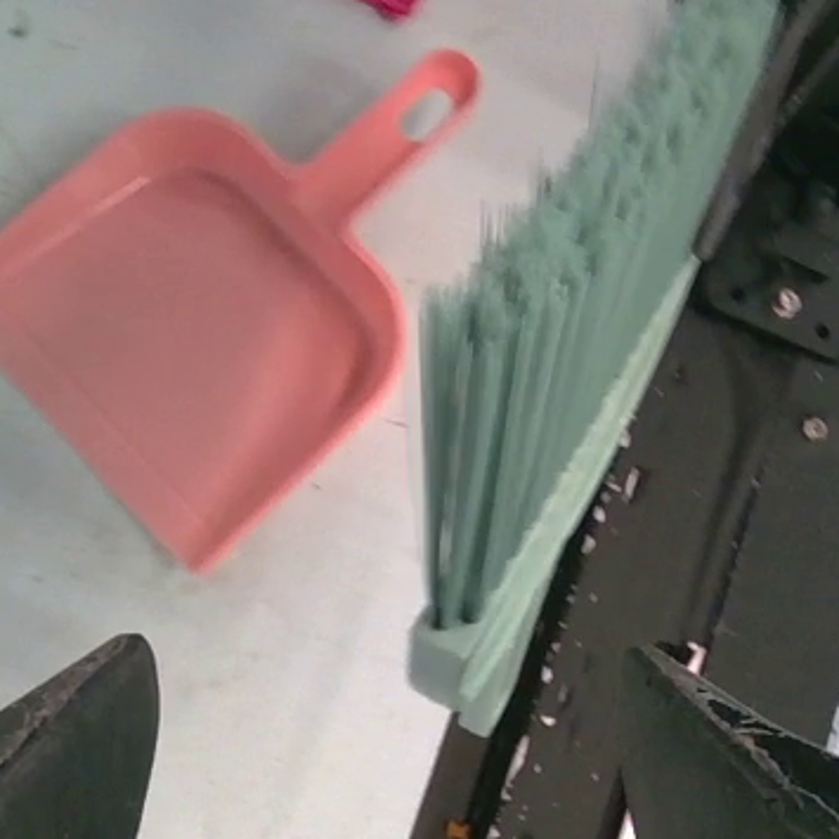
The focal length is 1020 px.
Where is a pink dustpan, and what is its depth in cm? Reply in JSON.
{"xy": [178, 303], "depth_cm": 38.8}
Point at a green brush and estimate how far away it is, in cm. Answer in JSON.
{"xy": [547, 334], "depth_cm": 12.7}
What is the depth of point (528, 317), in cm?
12.2
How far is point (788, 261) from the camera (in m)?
0.42
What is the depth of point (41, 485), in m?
0.37
